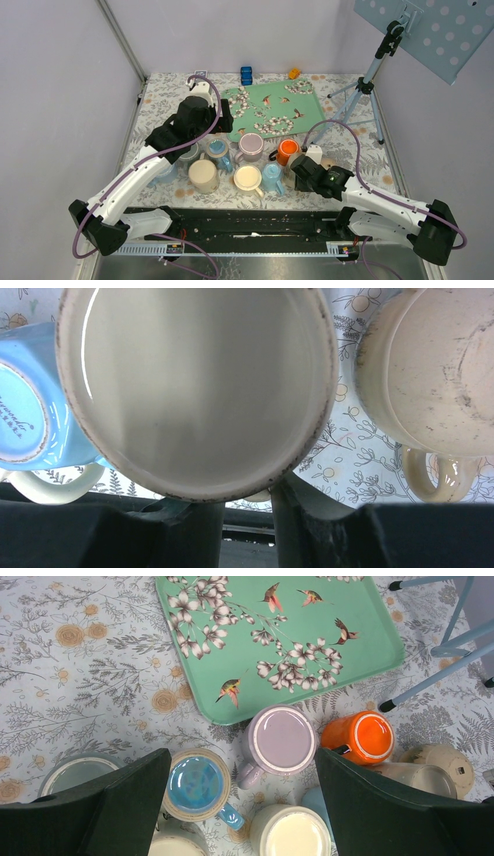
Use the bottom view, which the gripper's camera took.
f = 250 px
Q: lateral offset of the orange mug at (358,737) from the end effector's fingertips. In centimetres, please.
Measured left/right from the fingertips, the orange mug at (358,737) sits 17 cm right.

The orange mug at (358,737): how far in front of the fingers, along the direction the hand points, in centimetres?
Along the gripper's pointing direction, the orange mug at (358,737) lies ahead of the fingertips by 14 cm.

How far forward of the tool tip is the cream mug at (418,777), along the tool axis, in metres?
For the fingertips to be even with the cream mug at (418,777), the arm must advance 0.07 m.

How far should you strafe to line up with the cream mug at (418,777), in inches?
Measured sideways from the fingers, the position of the cream mug at (418,777) is 9 in right.

